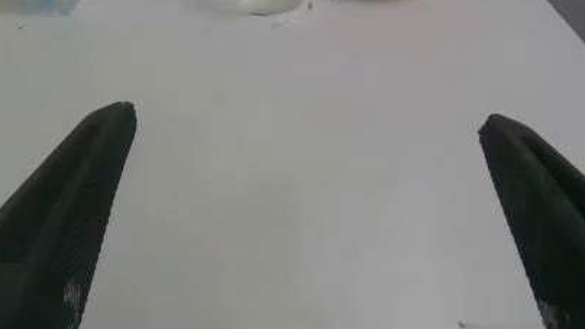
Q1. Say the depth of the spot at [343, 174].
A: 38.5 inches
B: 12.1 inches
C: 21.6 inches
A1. B

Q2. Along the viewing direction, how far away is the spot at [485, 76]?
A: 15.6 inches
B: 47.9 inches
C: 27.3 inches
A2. A

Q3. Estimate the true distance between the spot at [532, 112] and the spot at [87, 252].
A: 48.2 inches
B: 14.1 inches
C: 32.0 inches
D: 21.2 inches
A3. B

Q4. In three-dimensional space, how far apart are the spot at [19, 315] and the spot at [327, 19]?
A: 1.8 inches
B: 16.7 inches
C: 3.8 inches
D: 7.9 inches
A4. B

